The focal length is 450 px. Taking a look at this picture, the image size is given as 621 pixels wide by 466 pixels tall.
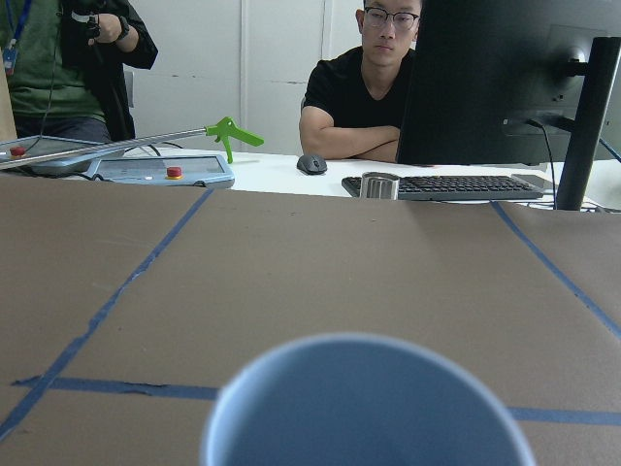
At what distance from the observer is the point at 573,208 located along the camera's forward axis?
71.5 centimetres

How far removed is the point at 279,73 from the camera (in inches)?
94.94

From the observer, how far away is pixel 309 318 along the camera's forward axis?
1.143ft

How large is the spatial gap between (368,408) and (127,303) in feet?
0.85

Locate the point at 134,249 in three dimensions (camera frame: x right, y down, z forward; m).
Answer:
(-0.177, 0.018, 0.449)

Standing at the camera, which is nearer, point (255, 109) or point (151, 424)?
point (151, 424)

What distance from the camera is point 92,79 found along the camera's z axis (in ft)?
5.08

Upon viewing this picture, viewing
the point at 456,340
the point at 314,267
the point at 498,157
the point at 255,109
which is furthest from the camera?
the point at 255,109

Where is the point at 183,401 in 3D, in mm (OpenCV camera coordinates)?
(-74, 99, 261)

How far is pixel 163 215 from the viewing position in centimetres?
53.8

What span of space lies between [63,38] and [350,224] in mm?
1411

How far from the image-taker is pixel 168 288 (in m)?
0.38

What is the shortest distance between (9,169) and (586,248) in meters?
1.10

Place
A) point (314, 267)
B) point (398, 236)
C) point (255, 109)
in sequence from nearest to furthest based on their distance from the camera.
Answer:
point (314, 267) < point (398, 236) < point (255, 109)

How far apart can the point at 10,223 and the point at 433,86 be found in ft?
1.88

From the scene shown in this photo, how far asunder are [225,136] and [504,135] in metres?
0.69

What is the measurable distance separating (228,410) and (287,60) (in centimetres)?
245.1

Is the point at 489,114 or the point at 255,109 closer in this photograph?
the point at 489,114

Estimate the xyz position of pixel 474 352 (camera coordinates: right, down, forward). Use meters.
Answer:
(0.116, 0.087, 0.320)

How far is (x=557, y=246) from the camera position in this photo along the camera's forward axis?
513mm

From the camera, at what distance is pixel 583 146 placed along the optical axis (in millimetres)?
689

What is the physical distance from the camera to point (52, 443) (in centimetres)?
22.9
